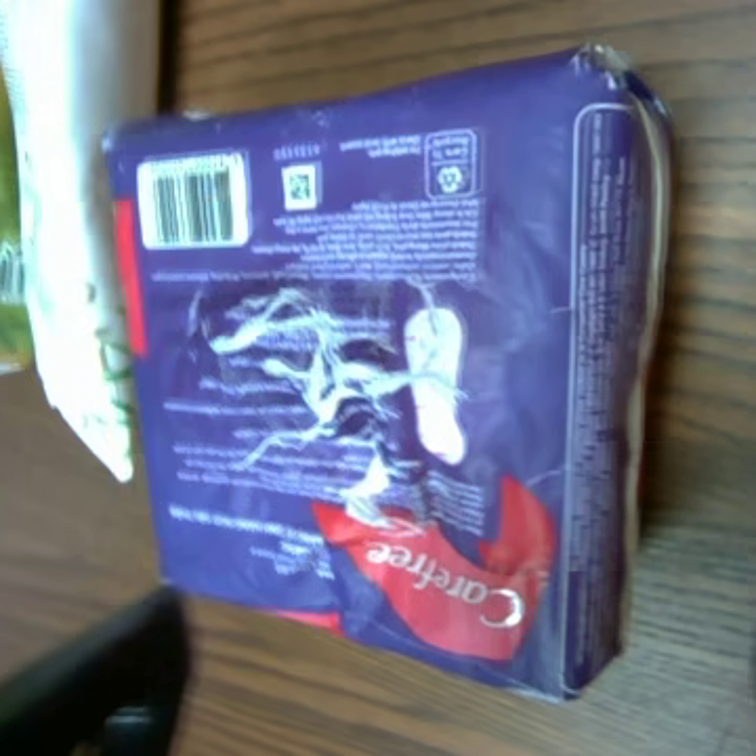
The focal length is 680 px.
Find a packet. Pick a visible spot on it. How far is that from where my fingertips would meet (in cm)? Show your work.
Where the fingertips would meet: pixel (471, 624), depth ≈ 9.5 cm
Packet: pixel (391, 244), depth ≈ 13.2 cm
Ahead = object depth - fingertip depth = 13.2 - 9.5 = 3.7 cm
Right of the fingertips ≈ -1.6 cm
Down from the fingertips ≈ -6.0 cm
Distance = sqrt(ahead^2 + right^2 + down^2) = sqrt(3.7^2 + (-1.6)^2 + (-6.0)^2) = 7.2 cm
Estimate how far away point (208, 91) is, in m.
0.215
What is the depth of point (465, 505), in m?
0.135
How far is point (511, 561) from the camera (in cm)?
13.3
